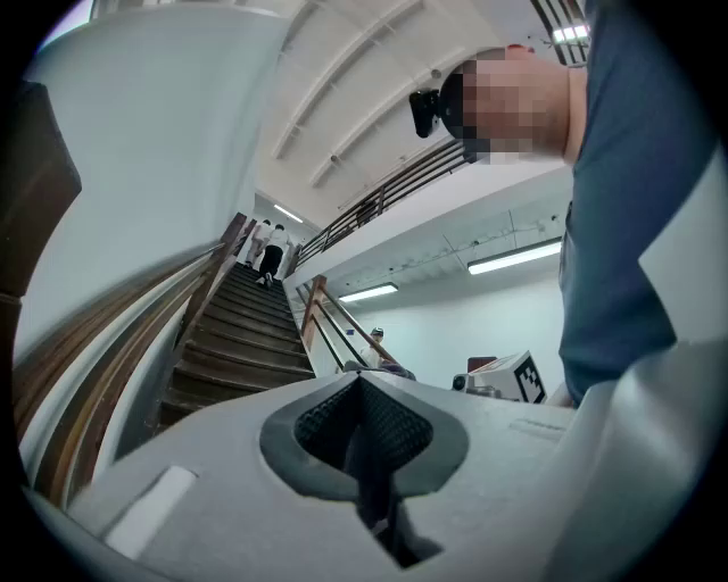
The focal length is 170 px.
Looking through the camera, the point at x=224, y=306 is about 5.4 ft away.
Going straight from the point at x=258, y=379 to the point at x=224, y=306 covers 3.3 ft.
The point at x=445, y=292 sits 7.4 ft from the camera.
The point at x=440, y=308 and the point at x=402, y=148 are 13.4 ft apart.
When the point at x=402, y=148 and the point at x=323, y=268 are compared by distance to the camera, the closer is the point at x=323, y=268.
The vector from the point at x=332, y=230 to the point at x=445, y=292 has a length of 7.5 ft.
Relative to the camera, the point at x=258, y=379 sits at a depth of 3.8 ft.
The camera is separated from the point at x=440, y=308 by 7.3 ft.
